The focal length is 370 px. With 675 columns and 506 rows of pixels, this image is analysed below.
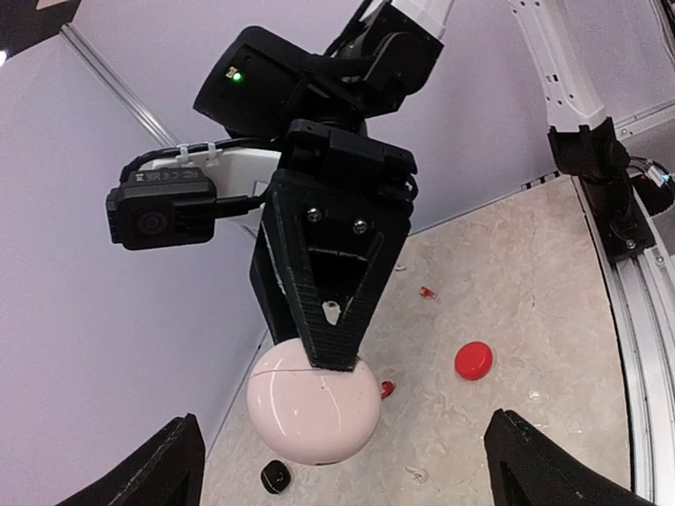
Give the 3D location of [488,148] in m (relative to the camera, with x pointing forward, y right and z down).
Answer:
(0.646, 0.283, -0.200)

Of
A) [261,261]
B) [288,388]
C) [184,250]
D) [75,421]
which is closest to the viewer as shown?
[288,388]

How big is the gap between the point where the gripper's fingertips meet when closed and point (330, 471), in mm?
427

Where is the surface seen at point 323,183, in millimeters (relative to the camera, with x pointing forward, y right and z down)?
(166, -7, -32)

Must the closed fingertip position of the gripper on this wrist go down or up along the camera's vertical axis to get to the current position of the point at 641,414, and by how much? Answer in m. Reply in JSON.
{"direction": "down", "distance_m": 0.098}

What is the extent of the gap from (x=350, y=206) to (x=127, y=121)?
2.801 ft

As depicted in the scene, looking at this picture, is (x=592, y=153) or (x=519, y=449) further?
(x=592, y=153)

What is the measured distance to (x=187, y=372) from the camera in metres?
0.714

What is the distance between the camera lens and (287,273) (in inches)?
5.59

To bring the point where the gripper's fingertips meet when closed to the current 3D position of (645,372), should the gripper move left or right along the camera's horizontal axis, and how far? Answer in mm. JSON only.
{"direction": "right", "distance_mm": 296}

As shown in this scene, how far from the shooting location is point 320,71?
210 millimetres

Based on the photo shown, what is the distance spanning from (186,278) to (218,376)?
9.07 inches

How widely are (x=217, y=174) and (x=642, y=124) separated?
680mm

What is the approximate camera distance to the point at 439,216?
2.576ft

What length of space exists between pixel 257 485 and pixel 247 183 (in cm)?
51.7

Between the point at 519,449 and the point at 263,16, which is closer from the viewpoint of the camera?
the point at 519,449

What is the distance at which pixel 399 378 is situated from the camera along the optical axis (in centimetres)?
49.8

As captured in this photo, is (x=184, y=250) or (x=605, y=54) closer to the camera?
(x=605, y=54)

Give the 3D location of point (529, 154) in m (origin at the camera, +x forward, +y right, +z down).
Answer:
(0.626, 0.362, -0.188)

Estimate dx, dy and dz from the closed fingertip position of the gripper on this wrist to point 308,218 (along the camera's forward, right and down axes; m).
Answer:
(0.062, -0.014, -0.065)

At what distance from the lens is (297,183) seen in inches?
6.33

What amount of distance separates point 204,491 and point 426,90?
2.757 feet

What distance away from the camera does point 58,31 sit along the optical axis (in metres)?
0.644

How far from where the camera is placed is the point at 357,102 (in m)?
0.226

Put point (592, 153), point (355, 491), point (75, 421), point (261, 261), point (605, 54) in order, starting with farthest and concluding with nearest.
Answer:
point (75, 421) → point (605, 54) → point (355, 491) → point (592, 153) → point (261, 261)

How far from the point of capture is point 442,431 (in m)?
0.390

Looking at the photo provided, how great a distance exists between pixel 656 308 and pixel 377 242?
1.160ft
